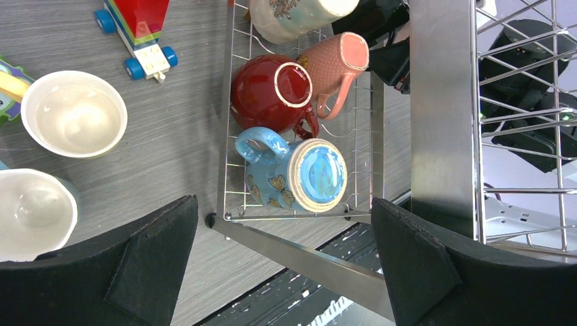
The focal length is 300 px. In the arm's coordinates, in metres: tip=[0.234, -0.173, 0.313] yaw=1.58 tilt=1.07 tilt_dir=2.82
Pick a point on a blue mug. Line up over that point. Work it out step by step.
Blue mug: pixel (297, 176)
Going straight down, the gripper lands at: (176, 197)
Error right in the image ~ 0.094 m
Error up in the image ~ 0.023 m
Image right, in the arm's axes = (cos(yaw), sin(yaw)) = (cos(1.58), sin(1.58)) = (-0.009, 1.000)
Image up, in the arm's axes = (-sin(yaw), cos(yaw)) = (-1.000, -0.009)
Move = error right * image right + error up * image up = 0.094 * (-0.009, 1.000) + 0.023 * (-1.000, -0.009) = (-0.024, 0.094) m
New position = tip + move = (0.234, -0.173) + (-0.024, 0.094) = (0.210, -0.079) m
Length of the move = sqrt((-0.024)**2 + 0.094**2) = 0.097 m
Already lined up (within 0.02 m)? 0.097 >= 0.02, so no
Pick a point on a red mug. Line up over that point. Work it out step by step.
Red mug: pixel (271, 89)
Going straight down, the gripper lands at: (176, 197)
Error right in the image ~ 0.080 m
Error up in the image ~ 0.126 m
Image right, in the arm's axes = (cos(yaw), sin(yaw)) = (cos(1.58), sin(1.58)) = (-0.009, 1.000)
Image up, in the arm's axes = (-sin(yaw), cos(yaw)) = (-1.000, -0.009)
Move = error right * image right + error up * image up = 0.080 * (-0.009, 1.000) + 0.126 * (-1.000, -0.009) = (-0.127, 0.079) m
New position = tip + move = (0.234, -0.173) + (-0.127, 0.079) = (0.107, -0.094) m
Length of the move = sqrt((-0.127)**2 + 0.079**2) = 0.150 m
Already lined up (within 0.02 m)? 0.150 >= 0.02, so no
